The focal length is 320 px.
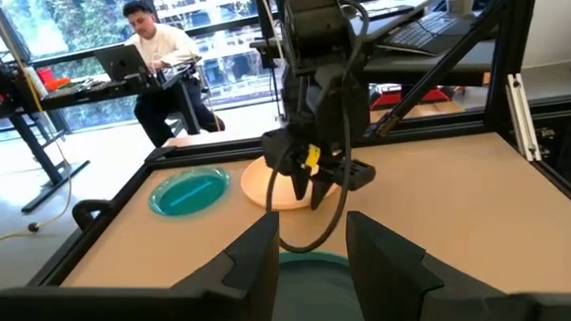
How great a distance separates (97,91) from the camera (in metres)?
1.84

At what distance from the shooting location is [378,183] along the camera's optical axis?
52.9 centimetres

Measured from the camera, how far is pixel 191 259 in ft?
1.49

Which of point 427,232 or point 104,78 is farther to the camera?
point 104,78

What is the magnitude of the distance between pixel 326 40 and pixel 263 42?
762 millimetres

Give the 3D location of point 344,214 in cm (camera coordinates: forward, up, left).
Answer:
(47.7, -8.1, -8.8)

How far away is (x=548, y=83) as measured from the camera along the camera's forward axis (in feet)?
8.83

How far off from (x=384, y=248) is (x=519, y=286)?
359mm

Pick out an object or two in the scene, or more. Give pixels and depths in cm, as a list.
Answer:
- table (437, 204): 46.0 cm

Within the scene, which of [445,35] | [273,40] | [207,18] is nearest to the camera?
[445,35]

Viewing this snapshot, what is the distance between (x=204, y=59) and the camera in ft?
10.49

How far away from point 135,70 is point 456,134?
200.7 centimetres

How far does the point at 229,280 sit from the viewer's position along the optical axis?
0.06 meters

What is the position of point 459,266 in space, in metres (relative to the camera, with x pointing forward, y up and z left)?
(0.368, -0.123, -0.202)

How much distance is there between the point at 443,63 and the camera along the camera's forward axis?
0.55 m

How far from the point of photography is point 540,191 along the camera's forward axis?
1.464 ft

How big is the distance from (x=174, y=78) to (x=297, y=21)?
1.83 meters
